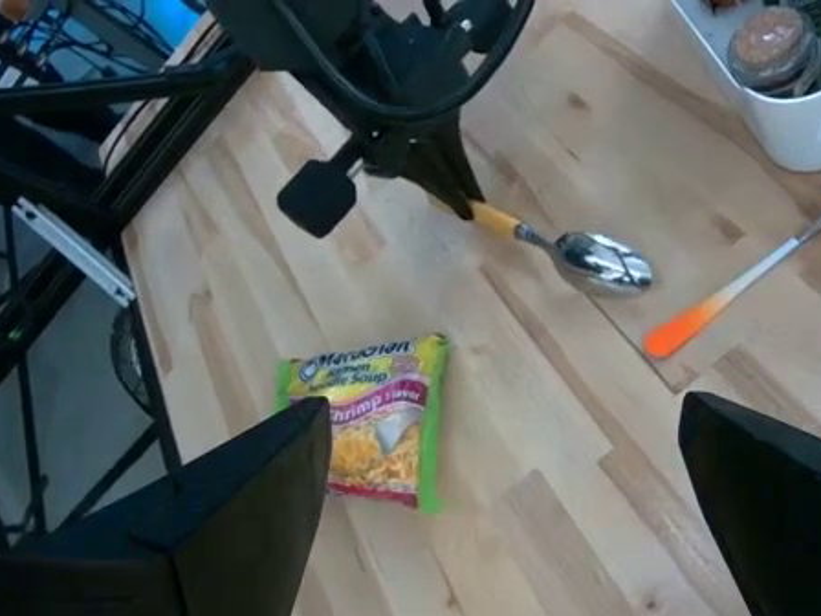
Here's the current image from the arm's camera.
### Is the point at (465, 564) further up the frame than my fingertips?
No.

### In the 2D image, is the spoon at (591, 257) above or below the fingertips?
The spoon at (591, 257) appears above the fingertips in the 2D image.

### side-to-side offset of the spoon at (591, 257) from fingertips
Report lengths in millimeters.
That's 62 mm to the right.

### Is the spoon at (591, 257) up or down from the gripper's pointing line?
It's down in the gripper's frame.

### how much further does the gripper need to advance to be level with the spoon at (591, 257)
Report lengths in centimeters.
Looks like 24.0 cm.

